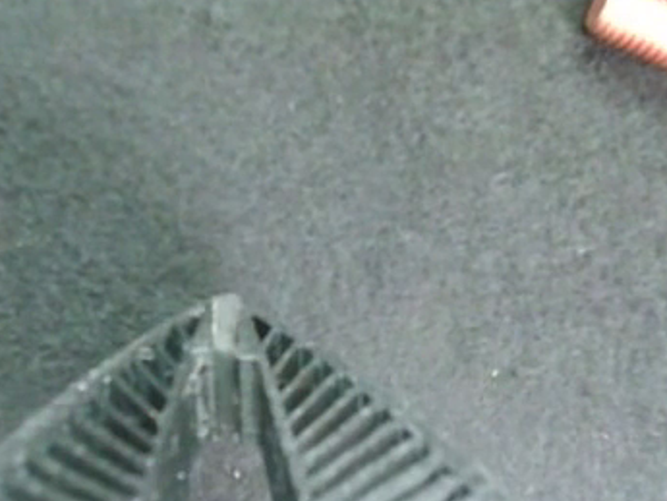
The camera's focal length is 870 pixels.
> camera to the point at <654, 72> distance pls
179 mm
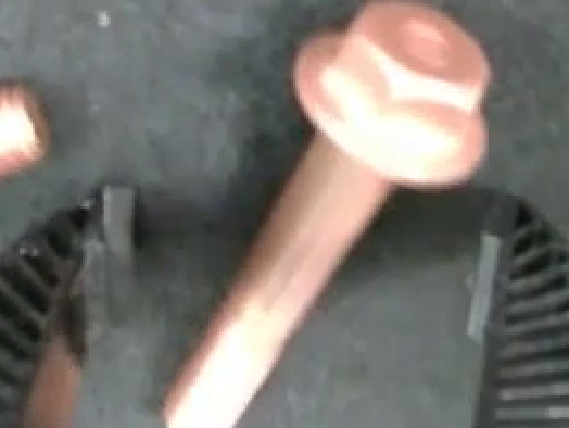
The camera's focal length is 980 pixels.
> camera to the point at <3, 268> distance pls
113 mm
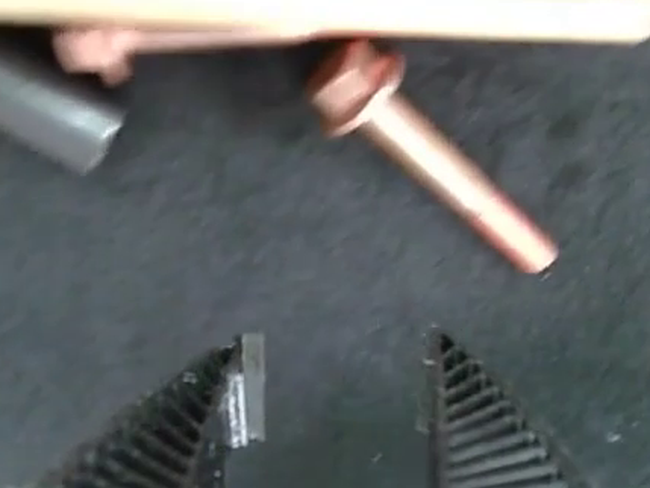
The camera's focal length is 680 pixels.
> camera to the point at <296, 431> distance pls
198 mm
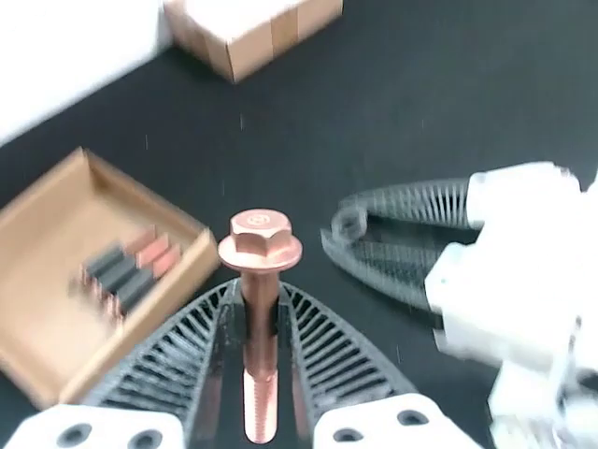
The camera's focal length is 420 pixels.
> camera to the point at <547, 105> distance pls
474 mm
